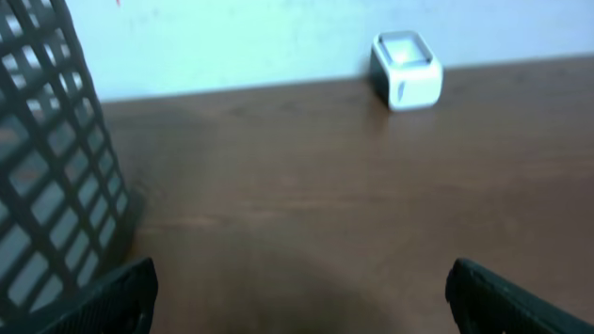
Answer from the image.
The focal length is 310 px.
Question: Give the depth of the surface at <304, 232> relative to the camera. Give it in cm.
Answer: 30.7

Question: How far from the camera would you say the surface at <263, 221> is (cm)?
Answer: 32.1

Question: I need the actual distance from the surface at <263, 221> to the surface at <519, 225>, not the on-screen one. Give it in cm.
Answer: 25.8

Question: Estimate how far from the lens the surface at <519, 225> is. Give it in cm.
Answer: 30.0

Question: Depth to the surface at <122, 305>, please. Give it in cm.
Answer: 8.0

